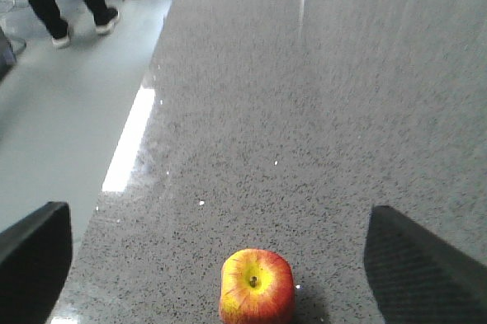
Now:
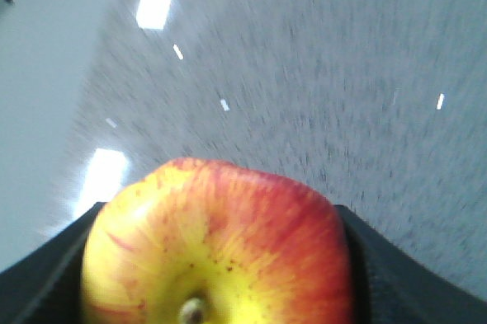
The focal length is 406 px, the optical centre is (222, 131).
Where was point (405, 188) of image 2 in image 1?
[328, 246]
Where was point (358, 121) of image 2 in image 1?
[293, 207]
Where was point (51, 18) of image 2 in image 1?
[26, 184]
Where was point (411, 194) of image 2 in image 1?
[332, 249]
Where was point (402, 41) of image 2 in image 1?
[315, 158]
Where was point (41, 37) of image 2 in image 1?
[14, 202]
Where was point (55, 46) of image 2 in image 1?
[27, 209]
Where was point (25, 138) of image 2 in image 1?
out of view
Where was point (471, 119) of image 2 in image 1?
[364, 201]
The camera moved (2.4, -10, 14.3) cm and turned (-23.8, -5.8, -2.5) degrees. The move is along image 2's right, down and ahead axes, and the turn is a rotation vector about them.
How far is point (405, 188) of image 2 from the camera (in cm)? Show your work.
Match in image 1: (328, 246)
Lens distortion: small
Without the rotation = (328, 246) rotated by (23.8, 5.8, 2.5) degrees = (368, 80)
Parallax in y = 80 - 188 = -108 px
Pixels from centre = 80 - 131 = -51 px
Depth = (focal length · move down - pixels from centre · move ahead) / parallax = (406 · (-10) - (-51) · 14.3) / (-108) = (-4060 - (-729.3)) / (-108) = -3330.7 / (-108) = 30.8 cm
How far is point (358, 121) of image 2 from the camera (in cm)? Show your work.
Match in image 1: (293, 207)
Lens distortion: small
Without the rotation = (293, 207) rotated by (23.8, 5.8, 2.5) degrees = (338, 40)
Parallax in y = 40 - 121 = -81 px
Pixels from centre = 40 - 131 = -91 px
Depth = (focal length · move down - pixels from centre · move ahead) / parallax = (406 · (-10) - (-91) · 14.3) / (-81) = (-4060 - (-1301.3)) / (-81) = -2758.7 / (-81) = 34.1 cm
